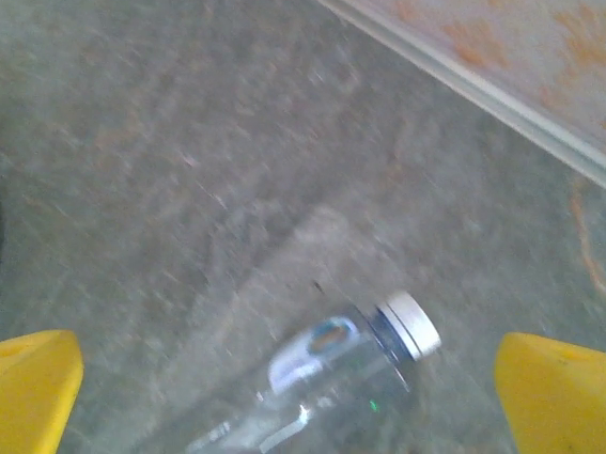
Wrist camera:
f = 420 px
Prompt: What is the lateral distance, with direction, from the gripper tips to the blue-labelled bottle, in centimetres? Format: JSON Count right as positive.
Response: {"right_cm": 2.2}

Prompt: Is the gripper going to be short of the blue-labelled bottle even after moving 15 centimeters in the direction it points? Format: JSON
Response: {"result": false}

